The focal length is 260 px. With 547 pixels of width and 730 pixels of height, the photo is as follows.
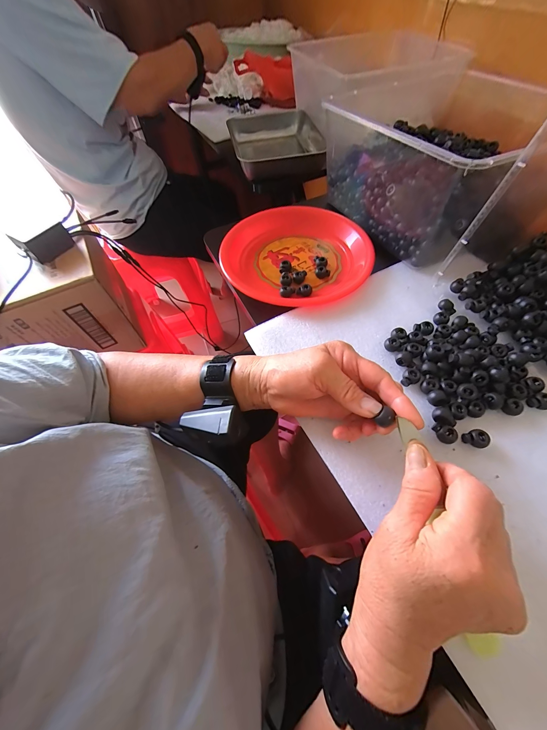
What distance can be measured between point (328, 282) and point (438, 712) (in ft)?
1.872

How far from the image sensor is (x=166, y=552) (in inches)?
7.83

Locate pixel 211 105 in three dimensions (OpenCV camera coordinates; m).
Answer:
(-0.189, -0.788, 0.800)

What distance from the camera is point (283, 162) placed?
0.535 metres

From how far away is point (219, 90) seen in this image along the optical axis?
850 millimetres

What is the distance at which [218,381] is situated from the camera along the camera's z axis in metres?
0.272

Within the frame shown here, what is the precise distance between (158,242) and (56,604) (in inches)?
35.76

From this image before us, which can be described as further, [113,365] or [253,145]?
[253,145]

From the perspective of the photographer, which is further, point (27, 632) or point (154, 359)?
point (154, 359)

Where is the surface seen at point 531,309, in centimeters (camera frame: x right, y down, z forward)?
(30.7, -6.5, 31.3)

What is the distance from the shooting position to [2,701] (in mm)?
116

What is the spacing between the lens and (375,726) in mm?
160

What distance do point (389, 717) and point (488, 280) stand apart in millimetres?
442

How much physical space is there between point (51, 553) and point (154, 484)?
0.266 ft

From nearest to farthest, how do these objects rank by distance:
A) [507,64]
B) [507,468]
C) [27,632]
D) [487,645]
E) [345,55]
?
[27,632] → [487,645] → [507,468] → [507,64] → [345,55]

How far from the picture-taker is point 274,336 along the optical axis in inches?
13.29

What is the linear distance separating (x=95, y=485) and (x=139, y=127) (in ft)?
3.533

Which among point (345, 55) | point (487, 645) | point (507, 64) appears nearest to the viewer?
point (487, 645)

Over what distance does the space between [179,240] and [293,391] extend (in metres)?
0.841

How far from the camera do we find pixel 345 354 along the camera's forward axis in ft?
0.788

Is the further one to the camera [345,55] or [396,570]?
[345,55]

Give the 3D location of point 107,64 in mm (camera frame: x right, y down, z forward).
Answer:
(-312, -566, 496)

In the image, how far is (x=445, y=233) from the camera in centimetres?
36.2
